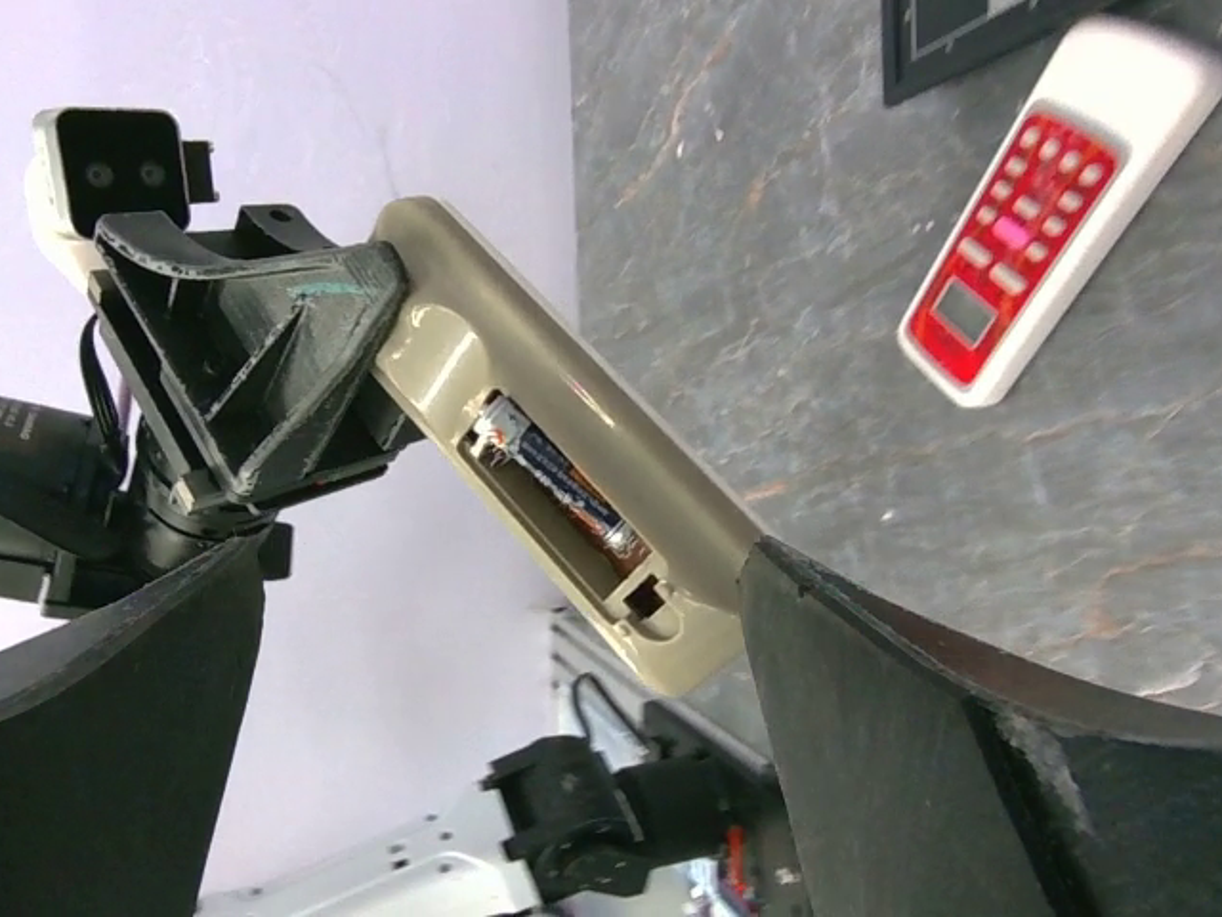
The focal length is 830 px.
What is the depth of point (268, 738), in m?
0.759
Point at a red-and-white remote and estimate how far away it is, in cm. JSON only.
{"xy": [1129, 90], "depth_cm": 25.6}
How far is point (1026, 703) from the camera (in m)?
0.075
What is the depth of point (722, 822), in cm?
50.9
